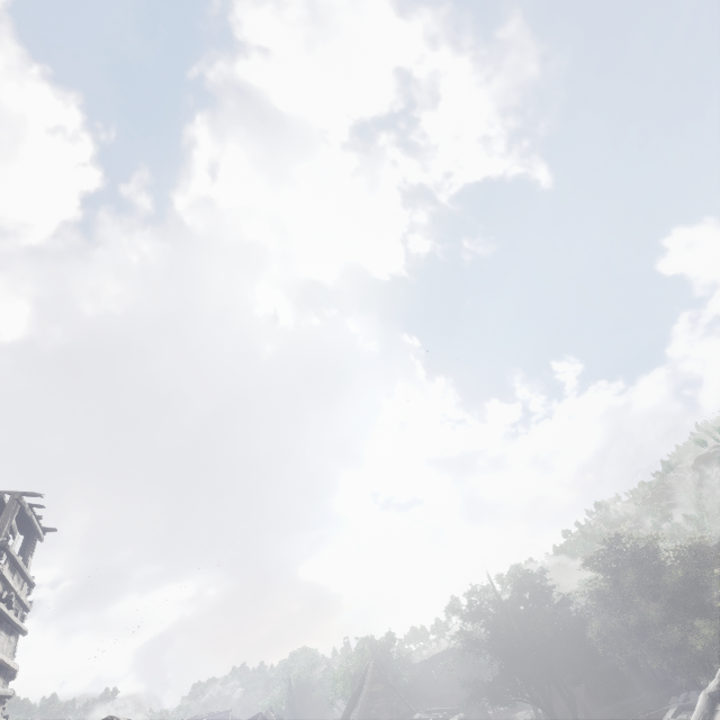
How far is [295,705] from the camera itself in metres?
50.9

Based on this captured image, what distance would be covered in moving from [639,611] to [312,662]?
5197cm

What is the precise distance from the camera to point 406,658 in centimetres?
3741

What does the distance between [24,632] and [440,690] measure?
39.6 meters

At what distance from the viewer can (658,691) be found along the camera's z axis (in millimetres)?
26766

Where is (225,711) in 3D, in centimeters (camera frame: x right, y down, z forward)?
(-1935, 5060, 5181)

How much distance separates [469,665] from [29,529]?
281 ft

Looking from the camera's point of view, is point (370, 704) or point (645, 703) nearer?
point (370, 704)

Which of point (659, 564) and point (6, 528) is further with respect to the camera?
point (659, 564)

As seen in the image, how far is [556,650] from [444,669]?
16.0m

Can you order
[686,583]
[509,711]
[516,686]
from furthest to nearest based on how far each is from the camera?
[509,711], [516,686], [686,583]

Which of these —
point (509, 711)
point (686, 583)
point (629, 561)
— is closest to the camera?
point (686, 583)

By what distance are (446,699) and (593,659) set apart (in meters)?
17.8

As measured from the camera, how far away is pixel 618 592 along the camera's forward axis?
2512 centimetres

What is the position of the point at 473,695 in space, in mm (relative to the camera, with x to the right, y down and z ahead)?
(8382, 24894, 26688)

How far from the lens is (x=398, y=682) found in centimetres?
3538

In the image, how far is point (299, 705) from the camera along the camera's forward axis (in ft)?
170

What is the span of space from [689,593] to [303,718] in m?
54.3

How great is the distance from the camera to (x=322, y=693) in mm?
52312

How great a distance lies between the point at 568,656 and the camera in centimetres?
2652

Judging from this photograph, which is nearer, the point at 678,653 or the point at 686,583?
the point at 678,653

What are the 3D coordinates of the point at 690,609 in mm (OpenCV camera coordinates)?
(20579, 15531, 22438)

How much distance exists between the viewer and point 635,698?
27484mm
